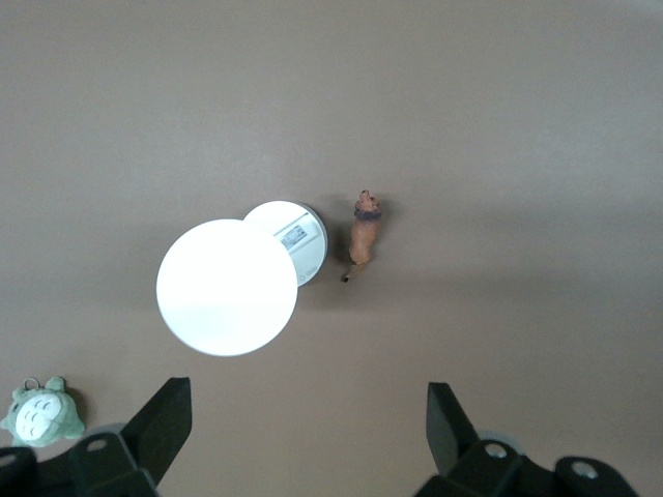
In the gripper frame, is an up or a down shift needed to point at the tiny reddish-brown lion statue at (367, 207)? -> up
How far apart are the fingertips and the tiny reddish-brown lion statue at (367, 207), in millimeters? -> 328
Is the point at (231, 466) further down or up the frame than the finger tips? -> down
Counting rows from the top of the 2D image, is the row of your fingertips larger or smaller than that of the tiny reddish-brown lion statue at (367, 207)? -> larger
